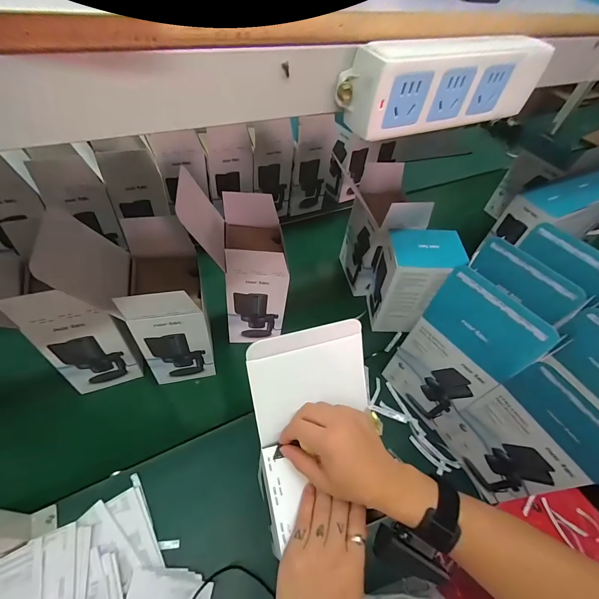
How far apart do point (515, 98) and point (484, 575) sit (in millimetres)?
434

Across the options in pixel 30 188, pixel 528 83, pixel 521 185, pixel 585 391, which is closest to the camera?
pixel 528 83

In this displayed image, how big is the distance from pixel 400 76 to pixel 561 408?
0.402 m

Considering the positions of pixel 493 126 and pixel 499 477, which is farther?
pixel 493 126

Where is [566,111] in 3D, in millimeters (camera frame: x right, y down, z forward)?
(1050, -739, 1267)

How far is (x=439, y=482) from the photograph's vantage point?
33.4 cm

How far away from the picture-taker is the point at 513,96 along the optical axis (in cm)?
26.4

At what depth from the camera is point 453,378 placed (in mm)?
547

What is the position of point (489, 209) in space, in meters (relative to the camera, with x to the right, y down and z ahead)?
(0.682, -0.325, 1.160)

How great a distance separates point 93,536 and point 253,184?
0.804 m

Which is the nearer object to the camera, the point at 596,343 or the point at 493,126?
the point at 596,343

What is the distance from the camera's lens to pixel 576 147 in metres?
1.547

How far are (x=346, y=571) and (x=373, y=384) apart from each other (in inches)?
16.37

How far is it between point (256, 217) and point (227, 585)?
606 mm

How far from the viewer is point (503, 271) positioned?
49.6 centimetres

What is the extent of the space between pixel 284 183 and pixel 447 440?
0.766 metres

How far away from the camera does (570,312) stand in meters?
0.444

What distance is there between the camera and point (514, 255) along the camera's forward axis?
46.4cm

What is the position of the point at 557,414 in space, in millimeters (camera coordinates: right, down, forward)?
(313, 139, 391)

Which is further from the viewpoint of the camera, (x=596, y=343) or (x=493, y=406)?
(x=493, y=406)

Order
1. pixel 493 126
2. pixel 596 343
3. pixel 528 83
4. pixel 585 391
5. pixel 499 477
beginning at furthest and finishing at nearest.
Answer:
1. pixel 493 126
2. pixel 499 477
3. pixel 585 391
4. pixel 596 343
5. pixel 528 83

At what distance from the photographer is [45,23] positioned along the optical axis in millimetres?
140

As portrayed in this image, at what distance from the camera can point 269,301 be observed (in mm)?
636
